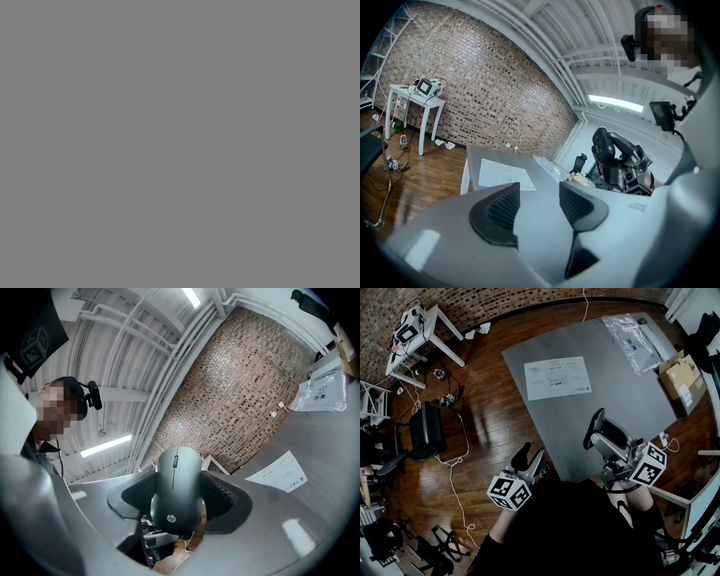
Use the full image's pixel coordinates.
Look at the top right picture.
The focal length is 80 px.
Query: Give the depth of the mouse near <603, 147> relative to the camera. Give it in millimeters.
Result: 160 mm
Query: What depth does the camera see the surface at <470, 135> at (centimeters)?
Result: 140.9 cm
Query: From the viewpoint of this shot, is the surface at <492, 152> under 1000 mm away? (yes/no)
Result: Yes
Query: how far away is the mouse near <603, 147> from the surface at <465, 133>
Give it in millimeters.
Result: 1984 mm
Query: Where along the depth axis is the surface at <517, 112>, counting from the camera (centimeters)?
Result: 180.0 cm
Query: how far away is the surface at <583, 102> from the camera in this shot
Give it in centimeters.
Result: 238.9 cm
